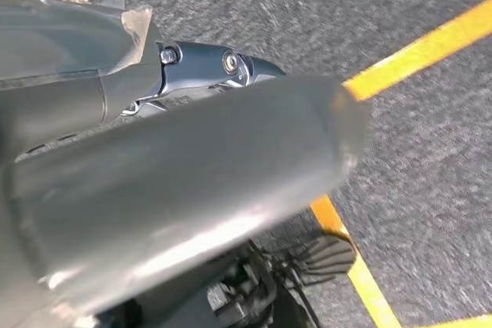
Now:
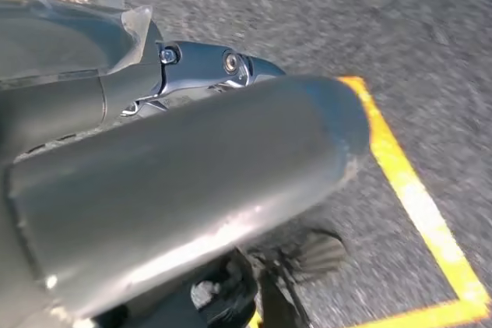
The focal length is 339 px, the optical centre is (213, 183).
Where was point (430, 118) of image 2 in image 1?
[448, 111]
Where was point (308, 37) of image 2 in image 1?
[323, 24]
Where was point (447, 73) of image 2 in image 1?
[468, 64]
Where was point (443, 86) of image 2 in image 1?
[463, 78]
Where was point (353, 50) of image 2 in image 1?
[370, 39]
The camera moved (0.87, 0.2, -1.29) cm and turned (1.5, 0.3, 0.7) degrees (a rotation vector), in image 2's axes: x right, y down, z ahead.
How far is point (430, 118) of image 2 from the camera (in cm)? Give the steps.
Same point in image 1: (448, 111)
Lens distortion: small
Without the rotation = (448, 111) rotated by (-1.5, -0.3, -0.7) degrees = (443, 118)
Disparity in x = 443 - 430 = 13 px
Pixels from centre = 443 - 213 = 230 px
Depth = (focal length * move right - pixels from centre * move ahead) / disparity = (339 * 0.87 - 230 * (-1.29)) / 13 = (294.93 - (-296.7)) / 13 = 591.63 / 13 = 45.5 cm
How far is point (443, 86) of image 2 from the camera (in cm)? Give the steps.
Same point in image 1: (463, 78)
Lens distortion: small
Without the rotation = (463, 78) rotated by (-1.5, -0.3, -0.7) degrees = (457, 85)
Disparity in x = 457 - 443 = 14 px
Pixels from centre = 457 - 213 = 244 px
Depth = (focal length * move right - pixels from centre * move ahead) / disparity = (339 * 0.87 - 244 * (-1.29)) / 14 = (294.93 - (-314.76)) / 14 = 609.69 / 14 = 43.5 cm
